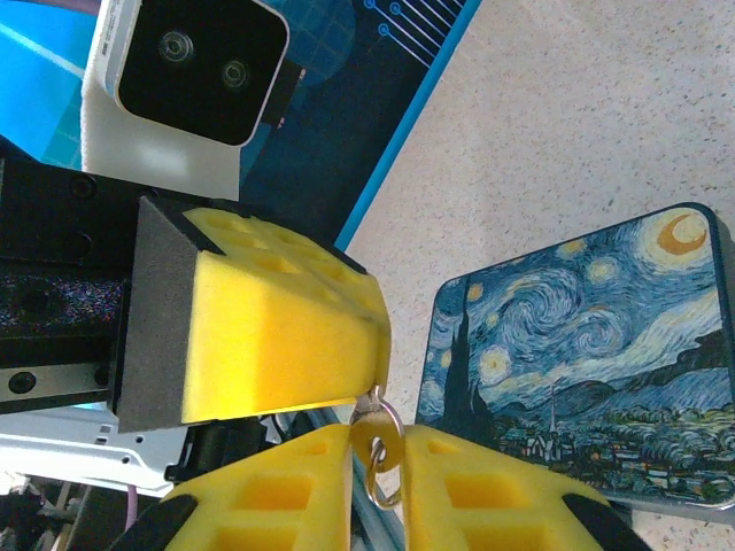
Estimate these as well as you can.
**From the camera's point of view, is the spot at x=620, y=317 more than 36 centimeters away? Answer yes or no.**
no

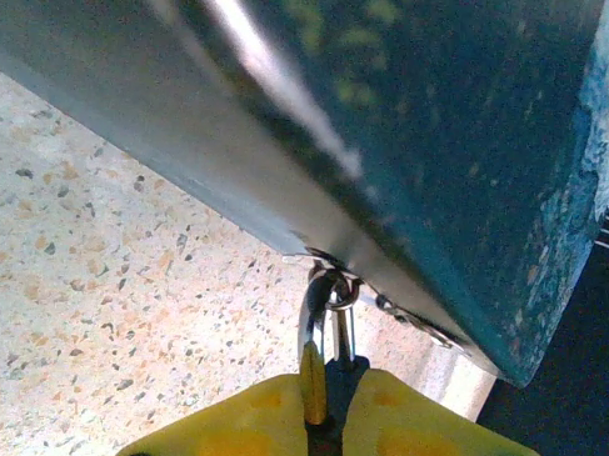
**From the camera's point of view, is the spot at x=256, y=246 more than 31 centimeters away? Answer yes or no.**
no

